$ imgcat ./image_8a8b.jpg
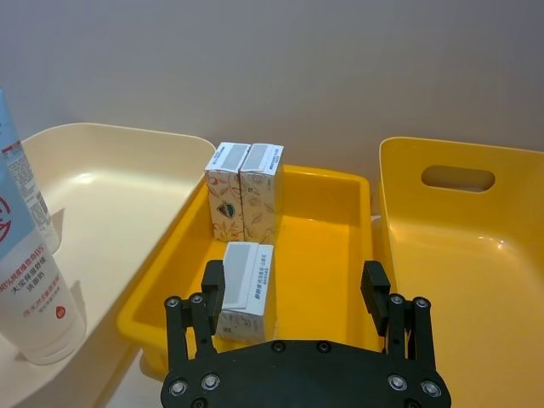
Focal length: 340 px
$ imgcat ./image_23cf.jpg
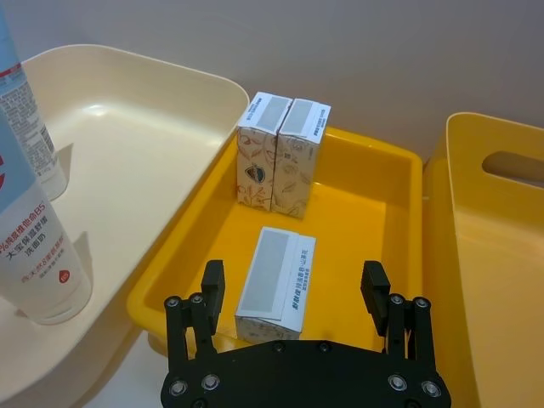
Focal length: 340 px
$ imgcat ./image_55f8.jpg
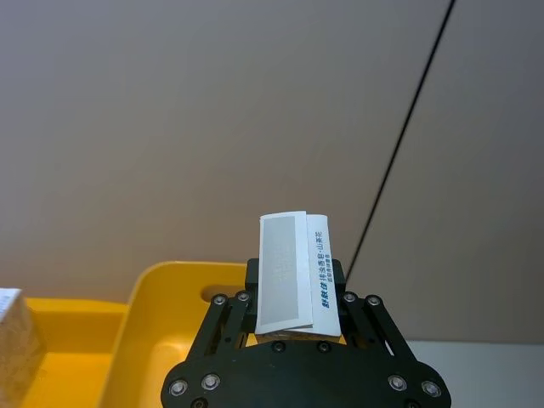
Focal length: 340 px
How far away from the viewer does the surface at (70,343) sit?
approx. 13.8 in
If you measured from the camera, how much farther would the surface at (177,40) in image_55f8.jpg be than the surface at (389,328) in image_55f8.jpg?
approx. 4.1 in
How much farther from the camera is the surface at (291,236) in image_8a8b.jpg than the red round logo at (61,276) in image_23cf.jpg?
6.9 in
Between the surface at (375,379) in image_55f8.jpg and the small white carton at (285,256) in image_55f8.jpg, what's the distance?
approx. 2.4 in
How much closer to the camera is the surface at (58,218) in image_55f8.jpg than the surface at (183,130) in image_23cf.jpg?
4.3 in
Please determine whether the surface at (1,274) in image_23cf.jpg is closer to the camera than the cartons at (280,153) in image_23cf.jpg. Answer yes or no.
yes
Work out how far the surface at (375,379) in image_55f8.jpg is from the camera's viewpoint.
approx. 4.3 in
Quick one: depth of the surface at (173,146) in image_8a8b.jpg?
approx. 17.7 in
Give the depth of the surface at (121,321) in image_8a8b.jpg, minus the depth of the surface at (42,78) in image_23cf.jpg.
-5.8 in
